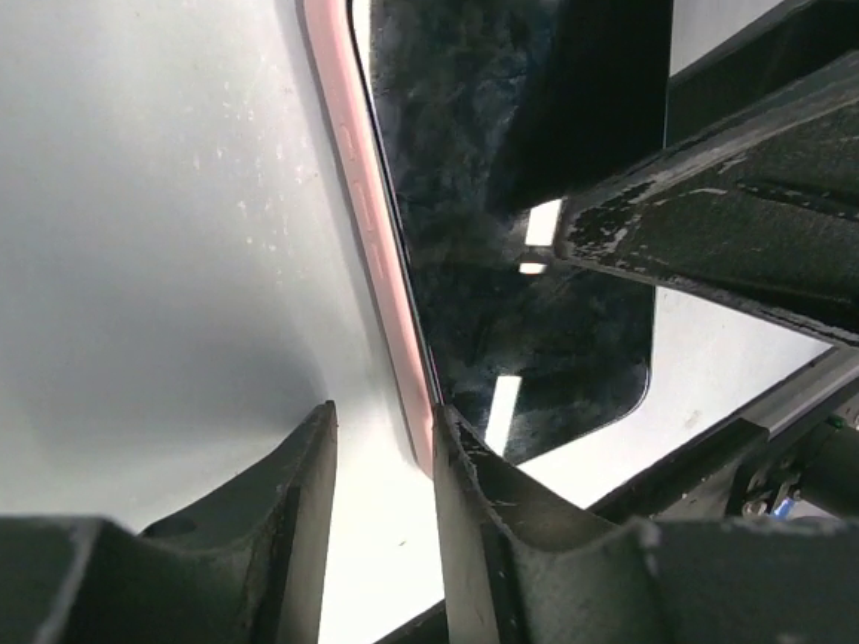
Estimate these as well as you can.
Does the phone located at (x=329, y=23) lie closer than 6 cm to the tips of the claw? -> no
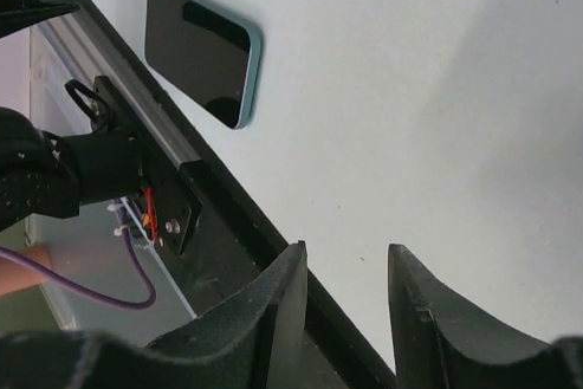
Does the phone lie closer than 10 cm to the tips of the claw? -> no
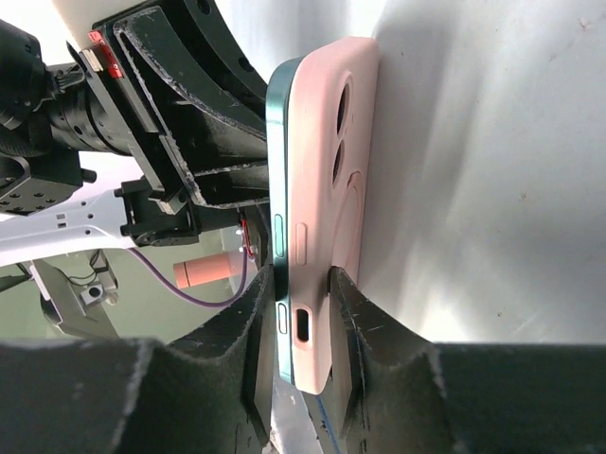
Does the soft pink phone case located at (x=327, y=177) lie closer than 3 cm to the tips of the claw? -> no
